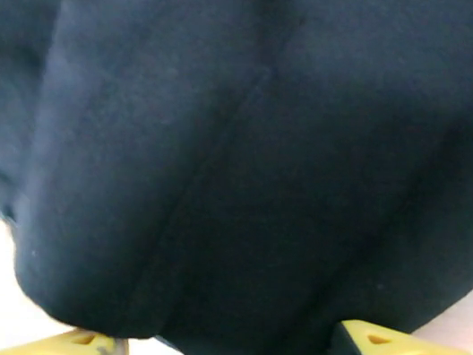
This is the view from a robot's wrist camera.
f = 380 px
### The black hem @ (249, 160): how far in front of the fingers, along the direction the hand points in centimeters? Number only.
2.5

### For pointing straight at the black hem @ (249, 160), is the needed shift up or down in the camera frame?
up

